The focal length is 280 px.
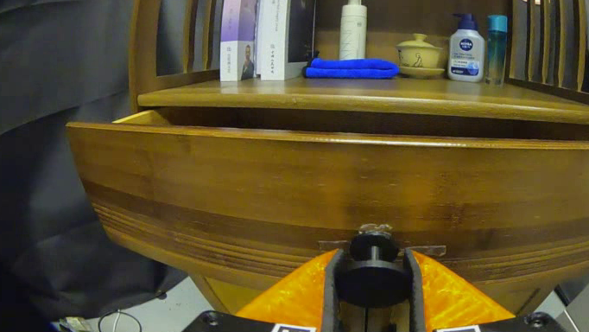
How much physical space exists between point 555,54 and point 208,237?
0.49m

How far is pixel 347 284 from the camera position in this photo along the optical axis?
0.12 m

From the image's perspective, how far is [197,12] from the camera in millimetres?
350

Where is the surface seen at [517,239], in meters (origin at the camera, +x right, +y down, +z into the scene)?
(0.127, 0.056, 0.125)

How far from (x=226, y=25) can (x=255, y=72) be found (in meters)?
0.10

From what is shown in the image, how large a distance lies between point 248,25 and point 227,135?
30.2 cm

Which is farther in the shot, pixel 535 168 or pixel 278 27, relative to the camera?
pixel 278 27

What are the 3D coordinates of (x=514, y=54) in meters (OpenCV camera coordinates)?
(0.407, -0.246, 0.379)

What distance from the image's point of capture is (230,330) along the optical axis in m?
0.07

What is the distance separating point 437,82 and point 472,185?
0.29 meters

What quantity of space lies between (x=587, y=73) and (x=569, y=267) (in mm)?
285

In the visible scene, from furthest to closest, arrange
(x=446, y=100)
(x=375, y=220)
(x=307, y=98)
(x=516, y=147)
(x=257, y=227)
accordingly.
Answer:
(x=307, y=98), (x=446, y=100), (x=257, y=227), (x=375, y=220), (x=516, y=147)

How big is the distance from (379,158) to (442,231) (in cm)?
6.0

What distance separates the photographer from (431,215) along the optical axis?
133 millimetres

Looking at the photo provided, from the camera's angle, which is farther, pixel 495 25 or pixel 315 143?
pixel 495 25

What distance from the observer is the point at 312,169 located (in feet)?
0.46

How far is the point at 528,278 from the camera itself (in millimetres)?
131

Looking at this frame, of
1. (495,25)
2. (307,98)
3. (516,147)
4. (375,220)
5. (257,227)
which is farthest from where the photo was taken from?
(495,25)

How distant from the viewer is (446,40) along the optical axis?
0.43 m

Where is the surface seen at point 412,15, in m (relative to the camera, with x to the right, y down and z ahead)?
(0.207, -0.335, 0.436)

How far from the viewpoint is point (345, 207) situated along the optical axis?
144mm

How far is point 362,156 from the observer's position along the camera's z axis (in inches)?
5.13

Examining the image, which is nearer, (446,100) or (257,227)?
(257,227)
